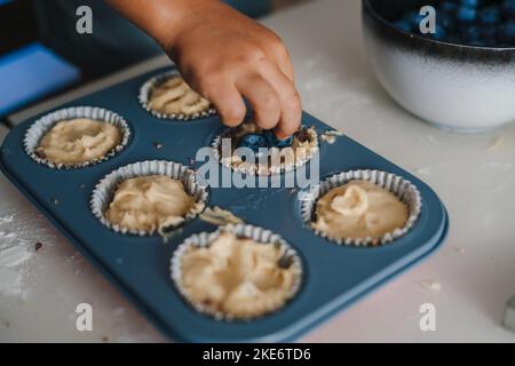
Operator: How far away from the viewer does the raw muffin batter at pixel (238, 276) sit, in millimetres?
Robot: 553 mm
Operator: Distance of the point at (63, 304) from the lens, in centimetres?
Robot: 57 cm
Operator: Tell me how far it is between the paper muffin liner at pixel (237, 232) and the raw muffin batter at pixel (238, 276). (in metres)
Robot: 0.03 m
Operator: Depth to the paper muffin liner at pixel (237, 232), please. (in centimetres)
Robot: 57 cm
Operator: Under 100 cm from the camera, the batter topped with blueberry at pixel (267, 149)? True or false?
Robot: True
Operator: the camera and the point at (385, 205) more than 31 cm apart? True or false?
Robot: True
